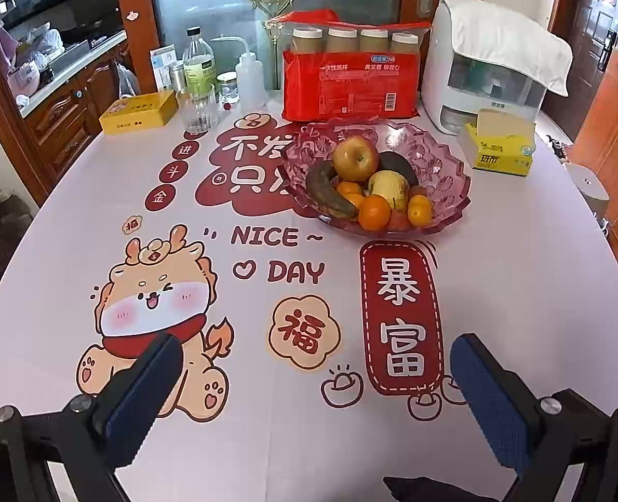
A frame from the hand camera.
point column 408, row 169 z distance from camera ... 45.6 cm.
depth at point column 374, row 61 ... 52.8 cm.
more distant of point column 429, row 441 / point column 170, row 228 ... Point column 170, row 228.
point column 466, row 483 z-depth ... 24.1 cm.
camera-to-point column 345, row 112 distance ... 60.8 cm.
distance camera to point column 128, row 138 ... 62.2 cm.
